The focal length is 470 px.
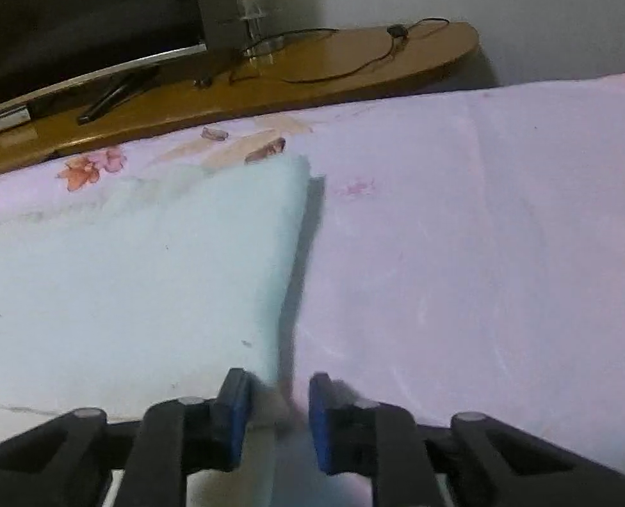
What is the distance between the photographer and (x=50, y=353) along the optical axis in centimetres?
18.0

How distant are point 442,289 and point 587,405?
0.238 feet

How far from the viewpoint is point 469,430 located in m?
0.08

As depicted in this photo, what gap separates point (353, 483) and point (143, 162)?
27.5 centimetres

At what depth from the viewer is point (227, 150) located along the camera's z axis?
0.32m

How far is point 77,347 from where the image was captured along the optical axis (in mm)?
181

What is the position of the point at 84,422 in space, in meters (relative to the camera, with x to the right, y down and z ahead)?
(-0.044, 0.033, 0.082)

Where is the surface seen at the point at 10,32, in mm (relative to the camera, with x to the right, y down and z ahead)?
(-534, -406, 668)

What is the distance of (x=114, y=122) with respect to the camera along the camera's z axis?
26.59 inches

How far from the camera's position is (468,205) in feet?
0.74

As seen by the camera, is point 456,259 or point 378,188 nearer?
point 456,259

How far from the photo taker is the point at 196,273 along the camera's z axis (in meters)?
0.21

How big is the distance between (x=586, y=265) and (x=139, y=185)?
25.4cm

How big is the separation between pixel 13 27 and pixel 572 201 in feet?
2.90

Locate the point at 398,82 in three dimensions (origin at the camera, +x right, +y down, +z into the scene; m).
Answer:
(0.125, -0.245, 0.648)

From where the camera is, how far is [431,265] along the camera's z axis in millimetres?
195

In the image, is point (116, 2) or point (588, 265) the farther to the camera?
point (116, 2)

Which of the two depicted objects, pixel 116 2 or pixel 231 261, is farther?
pixel 116 2

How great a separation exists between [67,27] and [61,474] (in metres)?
0.84

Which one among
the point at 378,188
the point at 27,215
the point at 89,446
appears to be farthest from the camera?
the point at 27,215

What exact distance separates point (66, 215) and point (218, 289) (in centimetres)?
14.7

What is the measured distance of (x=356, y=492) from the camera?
0.399 ft

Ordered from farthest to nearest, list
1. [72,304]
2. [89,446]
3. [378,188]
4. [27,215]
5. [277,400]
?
[27,215] → [378,188] → [72,304] → [277,400] → [89,446]
